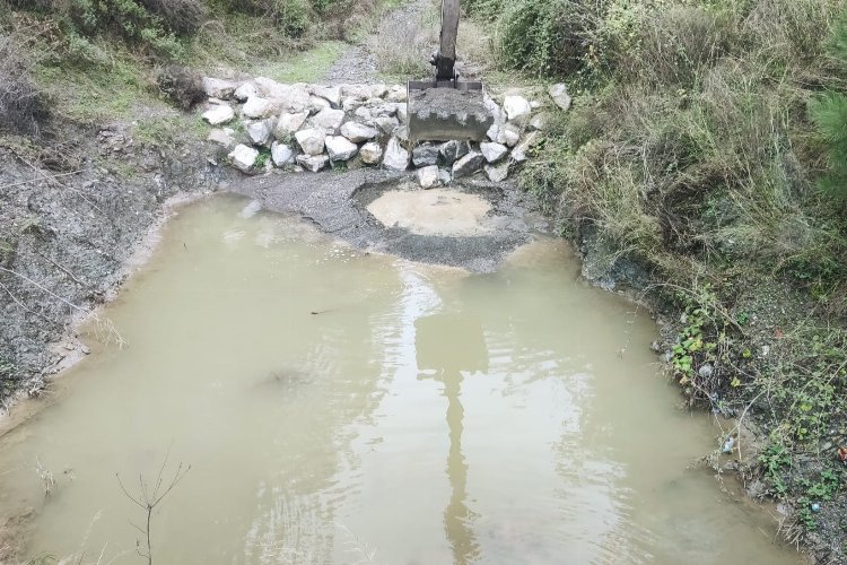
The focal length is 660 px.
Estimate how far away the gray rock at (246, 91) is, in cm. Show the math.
Endpoints: (234, 97), (254, 86)
Real size ≈ 28.3 cm
Size in the image = sqrt((254 - 234)^2 + (97 - 86)^2) = 23 px
Depth = focal length * real size / size in the image = 660 * 28.3 / 23 = 812.1 cm
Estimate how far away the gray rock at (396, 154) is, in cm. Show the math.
Endpoints: (395, 136), (395, 170)
Real size ≈ 38.6 cm
Size in the image = 170 - 136 = 34 px
Depth = focal length * real size / size in the image = 660 * 38.6 / 34 = 749.3 cm
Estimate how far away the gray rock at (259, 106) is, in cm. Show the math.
Endpoints: (241, 108), (272, 108)
Real size ≈ 37.0 cm
Size in the image = 272 - 241 = 31 px
Depth = focal length * real size / size in the image = 660 * 37.0 / 31 = 787.7 cm
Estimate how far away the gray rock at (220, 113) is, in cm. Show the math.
Endpoints: (201, 117), (234, 112)
Real size ≈ 39.3 cm
Size in the image = sqrt((234 - 201)^2 + (117 - 112)^2) = 33 px
Depth = focal length * real size / size in the image = 660 * 39.3 / 33 = 786.0 cm
